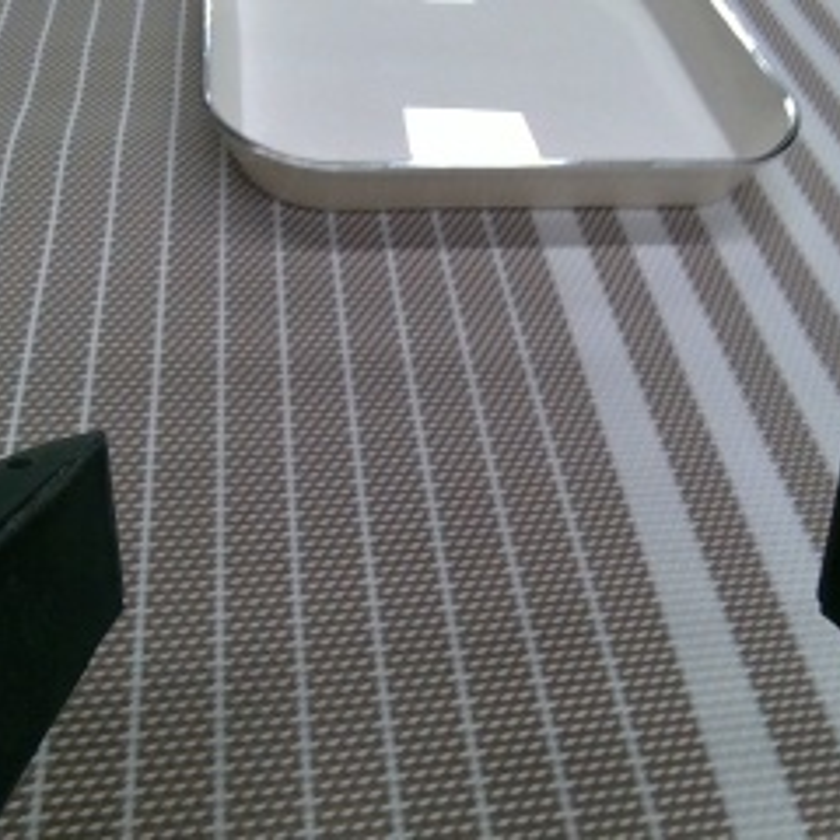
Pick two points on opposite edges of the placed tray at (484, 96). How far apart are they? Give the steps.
Actual size ≈ 15.1 cm
Edges: (208, 104), (792, 104)
Apparent size = 792 - 208 = 584 px
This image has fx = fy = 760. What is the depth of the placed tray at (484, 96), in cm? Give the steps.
Distance = focal length × actual size / apparent size = 760 × 15.1 / 584 = 19.7 cm
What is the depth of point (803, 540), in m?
0.143
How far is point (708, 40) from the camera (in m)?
0.226
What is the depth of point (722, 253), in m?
0.187
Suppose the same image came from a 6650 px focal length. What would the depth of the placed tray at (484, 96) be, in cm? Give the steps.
Distance = focal length × actual size / apparent size = 6650 × 15.1 / 584 = 171.9 cm
